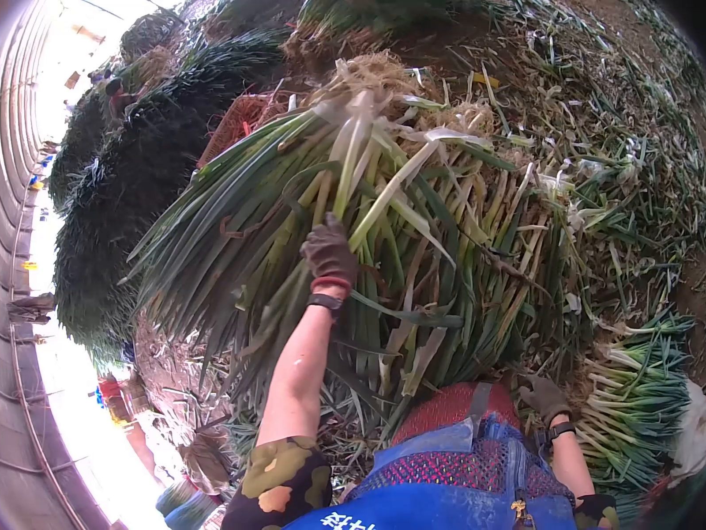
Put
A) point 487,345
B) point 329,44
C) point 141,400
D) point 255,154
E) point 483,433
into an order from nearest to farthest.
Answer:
1. point 483,433
2. point 255,154
3. point 487,345
4. point 329,44
5. point 141,400

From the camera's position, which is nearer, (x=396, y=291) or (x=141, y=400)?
(x=396, y=291)

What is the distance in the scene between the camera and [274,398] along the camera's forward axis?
30.3 centimetres

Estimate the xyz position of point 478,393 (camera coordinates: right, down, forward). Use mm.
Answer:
(243, 245, 443)

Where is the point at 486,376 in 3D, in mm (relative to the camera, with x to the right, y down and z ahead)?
(444, 361, 767)

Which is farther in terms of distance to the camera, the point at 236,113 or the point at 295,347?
the point at 236,113

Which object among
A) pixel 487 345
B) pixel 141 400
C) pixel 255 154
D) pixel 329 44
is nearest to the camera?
pixel 255 154

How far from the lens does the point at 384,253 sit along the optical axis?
24.57 inches

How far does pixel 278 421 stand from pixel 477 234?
647 millimetres

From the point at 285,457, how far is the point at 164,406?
251.1 cm

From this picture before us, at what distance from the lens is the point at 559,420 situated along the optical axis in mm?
342

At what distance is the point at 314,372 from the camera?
0.36 meters

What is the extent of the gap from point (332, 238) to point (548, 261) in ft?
2.31

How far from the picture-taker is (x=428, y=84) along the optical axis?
0.77 m

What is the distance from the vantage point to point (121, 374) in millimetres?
2112

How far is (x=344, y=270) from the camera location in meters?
0.50

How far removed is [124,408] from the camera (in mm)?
1539

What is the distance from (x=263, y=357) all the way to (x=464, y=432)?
0.48 meters

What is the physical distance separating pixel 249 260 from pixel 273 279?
0.260ft

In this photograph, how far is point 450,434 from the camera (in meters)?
0.27

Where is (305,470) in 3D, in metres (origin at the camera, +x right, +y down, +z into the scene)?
(-0.040, 0.179, 0.187)

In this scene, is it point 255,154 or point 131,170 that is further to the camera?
point 131,170

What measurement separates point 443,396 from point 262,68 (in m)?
2.23
